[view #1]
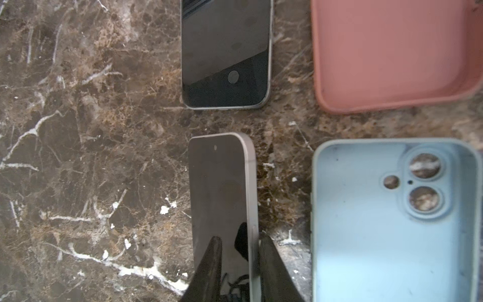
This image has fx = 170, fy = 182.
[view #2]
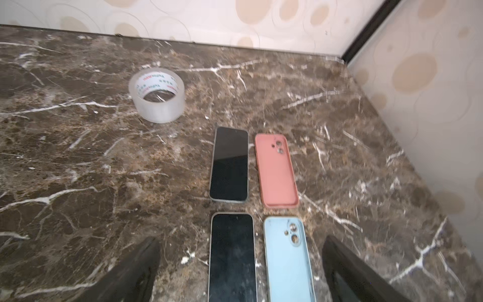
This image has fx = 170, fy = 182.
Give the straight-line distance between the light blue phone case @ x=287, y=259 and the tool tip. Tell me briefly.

Something like 0.237 meters.

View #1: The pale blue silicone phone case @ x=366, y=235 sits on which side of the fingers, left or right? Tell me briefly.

Right for the pale blue silicone phone case @ x=366, y=235.

